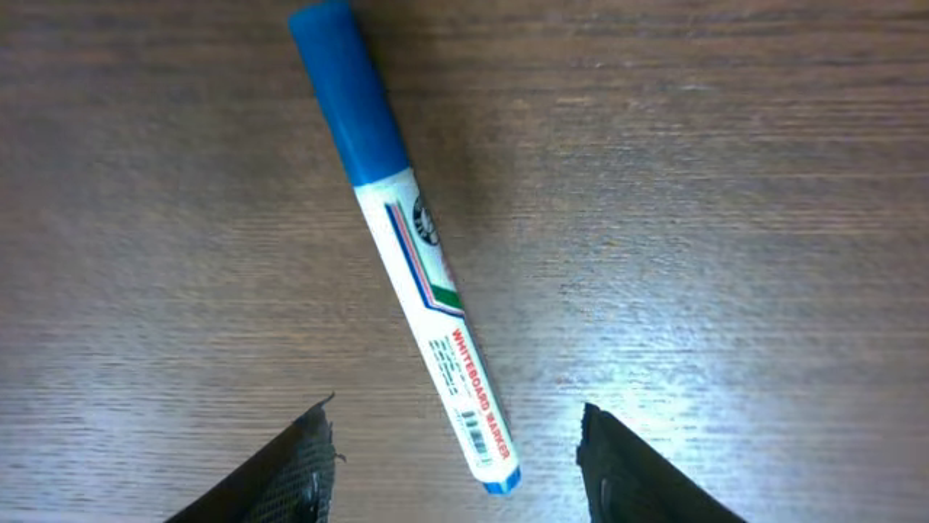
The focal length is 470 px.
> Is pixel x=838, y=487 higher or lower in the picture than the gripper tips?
Lower.
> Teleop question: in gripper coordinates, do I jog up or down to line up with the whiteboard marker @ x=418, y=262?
Up.
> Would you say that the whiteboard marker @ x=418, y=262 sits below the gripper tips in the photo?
No.
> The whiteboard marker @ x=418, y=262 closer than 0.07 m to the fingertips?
Yes.
